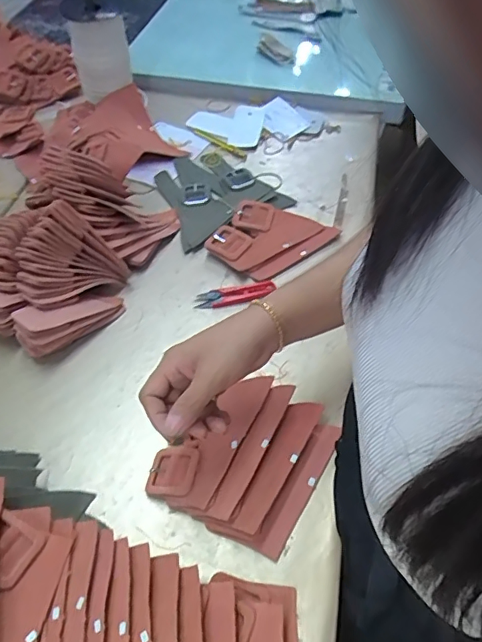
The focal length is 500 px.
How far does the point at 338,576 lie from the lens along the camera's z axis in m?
0.43

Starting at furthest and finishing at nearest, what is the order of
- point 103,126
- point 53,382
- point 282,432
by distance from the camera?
point 103,126 > point 53,382 > point 282,432

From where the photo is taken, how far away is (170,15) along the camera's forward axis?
110.1 centimetres

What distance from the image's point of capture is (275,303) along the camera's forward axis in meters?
0.42

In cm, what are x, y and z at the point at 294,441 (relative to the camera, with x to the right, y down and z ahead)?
(5.2, 11.6, 47.9)

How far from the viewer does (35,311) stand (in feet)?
1.80

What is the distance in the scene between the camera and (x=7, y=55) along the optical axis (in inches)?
34.51

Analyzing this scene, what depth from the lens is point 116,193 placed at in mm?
637

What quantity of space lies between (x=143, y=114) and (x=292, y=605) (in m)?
0.78

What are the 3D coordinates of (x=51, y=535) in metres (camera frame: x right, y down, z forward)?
(-0.157, 0.177, 0.410)

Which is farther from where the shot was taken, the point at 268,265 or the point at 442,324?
the point at 268,265

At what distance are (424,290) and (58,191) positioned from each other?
478 mm

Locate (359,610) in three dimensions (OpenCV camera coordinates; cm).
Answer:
(9.9, 24.2, 41.4)

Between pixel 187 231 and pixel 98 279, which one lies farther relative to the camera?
pixel 187 231

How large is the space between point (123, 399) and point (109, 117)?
0.51 m

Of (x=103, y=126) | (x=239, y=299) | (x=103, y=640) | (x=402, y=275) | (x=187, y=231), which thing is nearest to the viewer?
(x=402, y=275)

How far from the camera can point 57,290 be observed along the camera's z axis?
566 mm

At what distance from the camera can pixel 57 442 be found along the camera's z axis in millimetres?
509

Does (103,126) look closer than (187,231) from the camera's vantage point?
No

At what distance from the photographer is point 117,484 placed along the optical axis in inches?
18.80

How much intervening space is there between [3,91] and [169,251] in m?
0.48

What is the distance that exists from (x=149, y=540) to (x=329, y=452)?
18.9 cm

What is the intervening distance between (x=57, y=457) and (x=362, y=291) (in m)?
0.36
